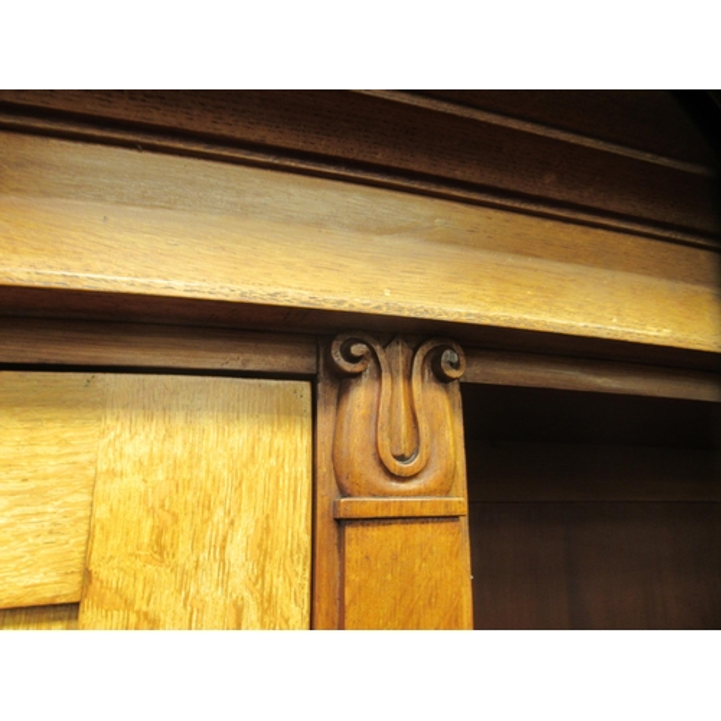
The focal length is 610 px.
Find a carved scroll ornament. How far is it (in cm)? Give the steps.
Pixel: (395, 416)
Edge pixels: (395, 338), (395, 495)
Span in the image = 495 − 338 = 157 px
Real span ≈ 7.2 cm
Distance = focal length × real span ÷ span in the image = 610 × 7.2 ÷ 157 = 28.0 cm
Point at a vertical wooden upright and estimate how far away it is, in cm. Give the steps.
Pixel: (391, 485)
Edge pixels: (391, 341), (394, 626)
Span in the image = √((394 − 391)² + (626 − 341)²) = 285 px
Real span ≈ 12.7 cm
Distance = focal length × real span ÷ span in the image = 610 × 12.7 ÷ 285 = 27.2 cm
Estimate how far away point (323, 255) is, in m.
0.28
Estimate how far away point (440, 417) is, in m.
0.29
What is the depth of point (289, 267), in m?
0.28
